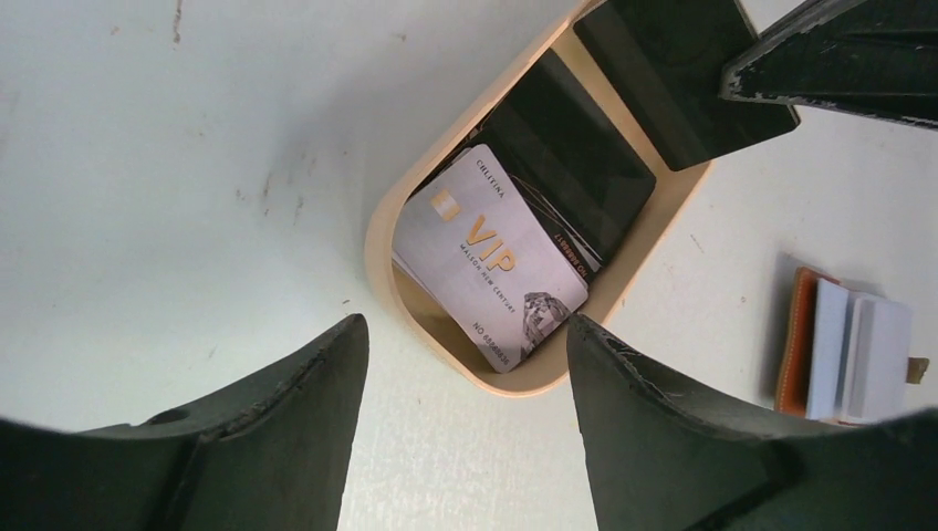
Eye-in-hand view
What is the lateral distance, with direction, from the gripper tips to the beige tray at (539, 375), in centimeters? No need to be exact.
Answer: right 3
Straight-line distance, gripper fingertips to the pale VIP credit card at (477, 253), in centimeters? No need to be exact. Just the number.
Answer: 5
What is the depth value of the beige tray at (539, 375), in centimeters? No need to be exact. Just the number.
Answer: 20
